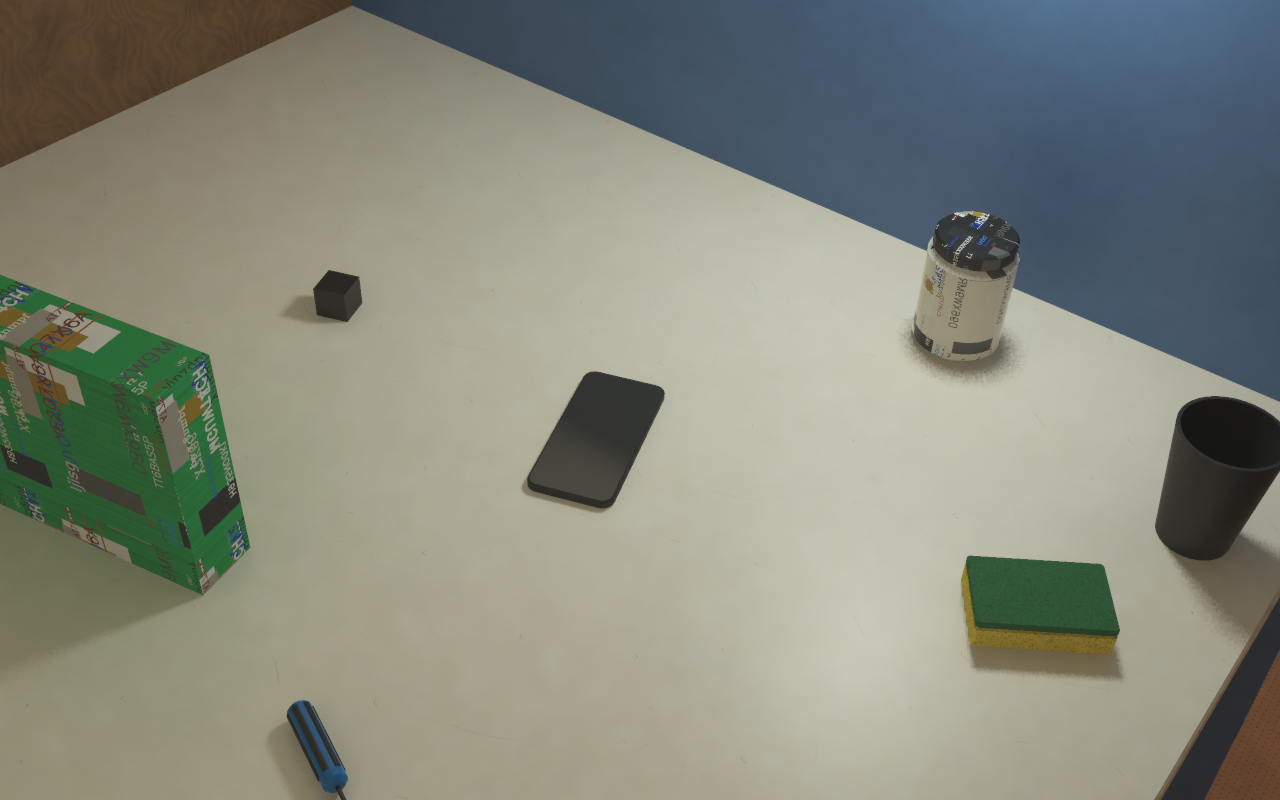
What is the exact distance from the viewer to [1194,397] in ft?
4.071

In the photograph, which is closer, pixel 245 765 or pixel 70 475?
pixel 245 765

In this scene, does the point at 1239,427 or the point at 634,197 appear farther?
the point at 634,197

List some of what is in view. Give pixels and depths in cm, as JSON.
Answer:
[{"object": "jar", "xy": [966, 286], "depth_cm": 120.9}, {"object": "phone", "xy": [596, 440], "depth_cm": 116.5}]

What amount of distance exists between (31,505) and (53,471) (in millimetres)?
65

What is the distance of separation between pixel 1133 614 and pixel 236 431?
710 mm

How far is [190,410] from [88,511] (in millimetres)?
154

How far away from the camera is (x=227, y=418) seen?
118.3 centimetres

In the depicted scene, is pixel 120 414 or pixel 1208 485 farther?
pixel 1208 485

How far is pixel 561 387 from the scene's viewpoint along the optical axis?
1.226 metres

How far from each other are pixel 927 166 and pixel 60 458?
79.3 centimetres

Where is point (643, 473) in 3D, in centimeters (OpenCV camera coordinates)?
(0.3, 5.9, 114.9)

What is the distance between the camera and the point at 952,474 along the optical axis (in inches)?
45.64

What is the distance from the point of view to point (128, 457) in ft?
3.192

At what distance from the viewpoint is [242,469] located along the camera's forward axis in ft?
3.737

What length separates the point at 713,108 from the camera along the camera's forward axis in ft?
4.826

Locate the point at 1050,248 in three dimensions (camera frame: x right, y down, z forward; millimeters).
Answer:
(371, -137, 1305)

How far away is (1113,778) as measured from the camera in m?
0.946
